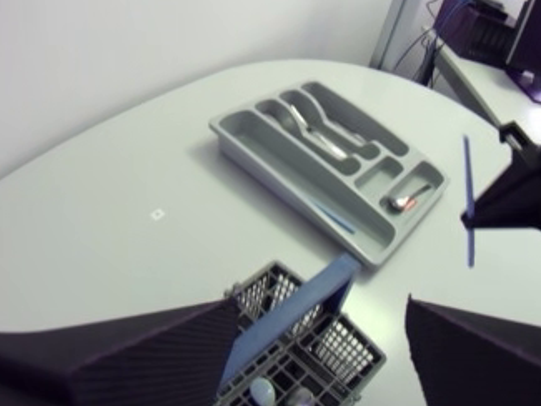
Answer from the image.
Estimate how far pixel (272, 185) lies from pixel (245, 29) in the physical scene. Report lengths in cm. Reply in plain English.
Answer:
That's roughly 47.0 centimeters.
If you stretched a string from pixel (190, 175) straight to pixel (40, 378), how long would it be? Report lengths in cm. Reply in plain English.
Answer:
About 58.0 centimeters, straight-line.
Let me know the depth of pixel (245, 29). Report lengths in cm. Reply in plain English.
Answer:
Roughly 84.1 centimeters from the viewpoint.
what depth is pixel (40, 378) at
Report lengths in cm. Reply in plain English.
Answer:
4.1 centimeters from the camera.
